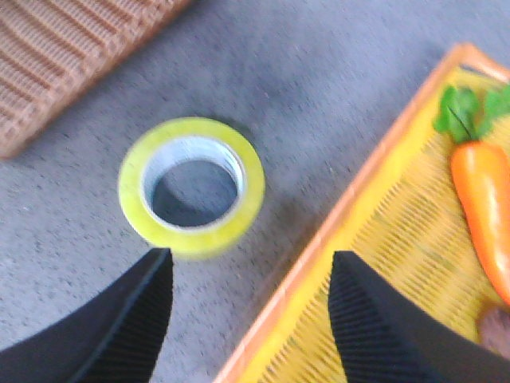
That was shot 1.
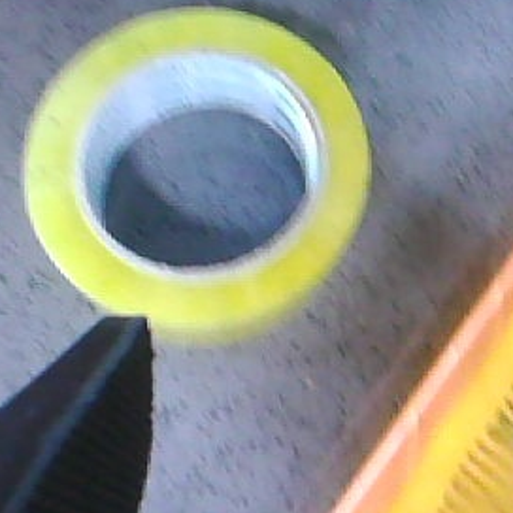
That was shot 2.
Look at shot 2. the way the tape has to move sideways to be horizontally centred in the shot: right.
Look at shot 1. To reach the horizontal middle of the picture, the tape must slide right.
